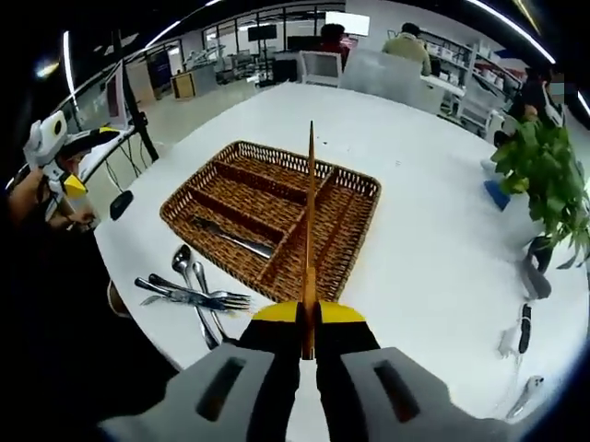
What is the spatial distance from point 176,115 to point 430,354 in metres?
4.64

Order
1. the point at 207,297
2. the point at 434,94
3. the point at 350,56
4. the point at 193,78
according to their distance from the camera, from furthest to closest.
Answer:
the point at 193,78
the point at 434,94
the point at 350,56
the point at 207,297

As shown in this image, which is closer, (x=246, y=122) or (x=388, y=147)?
(x=388, y=147)

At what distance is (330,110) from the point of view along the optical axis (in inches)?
25.94

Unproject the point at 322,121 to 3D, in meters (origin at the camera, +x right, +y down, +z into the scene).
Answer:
(0.055, -0.314, 0.594)

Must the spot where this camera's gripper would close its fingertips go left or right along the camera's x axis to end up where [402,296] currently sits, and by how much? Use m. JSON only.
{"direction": "right", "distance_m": 0.138}

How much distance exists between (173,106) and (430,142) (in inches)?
214.77

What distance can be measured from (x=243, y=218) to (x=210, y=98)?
15.046 ft

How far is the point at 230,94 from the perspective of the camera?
11.256ft

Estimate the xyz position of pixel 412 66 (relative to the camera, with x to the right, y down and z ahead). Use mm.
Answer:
(555, -773, 672)

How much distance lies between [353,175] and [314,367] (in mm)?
328

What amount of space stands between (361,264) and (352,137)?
0.39 metres

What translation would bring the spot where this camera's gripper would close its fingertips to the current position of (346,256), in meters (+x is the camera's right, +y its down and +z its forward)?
(0.052, 0.009, 0.167)

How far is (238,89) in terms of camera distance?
3.62 meters

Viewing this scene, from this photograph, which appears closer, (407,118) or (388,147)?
(388,147)

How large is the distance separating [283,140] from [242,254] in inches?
13.83

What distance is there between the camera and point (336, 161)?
45.2cm

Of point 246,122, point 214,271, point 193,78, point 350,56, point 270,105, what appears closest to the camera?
point 214,271

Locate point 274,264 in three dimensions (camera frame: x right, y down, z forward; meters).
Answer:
(-0.043, 0.068, 0.257)

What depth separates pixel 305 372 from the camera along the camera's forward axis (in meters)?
0.20

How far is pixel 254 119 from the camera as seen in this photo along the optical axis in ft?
2.04

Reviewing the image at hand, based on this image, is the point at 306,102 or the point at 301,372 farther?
the point at 306,102

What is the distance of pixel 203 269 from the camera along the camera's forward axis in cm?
28.6

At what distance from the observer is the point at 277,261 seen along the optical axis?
26.3 centimetres

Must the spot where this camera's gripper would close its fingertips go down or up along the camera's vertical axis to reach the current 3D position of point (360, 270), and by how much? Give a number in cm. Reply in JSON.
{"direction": "down", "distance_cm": 3.1}

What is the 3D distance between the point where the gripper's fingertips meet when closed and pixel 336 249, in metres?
0.18

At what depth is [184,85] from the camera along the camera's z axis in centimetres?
336.4
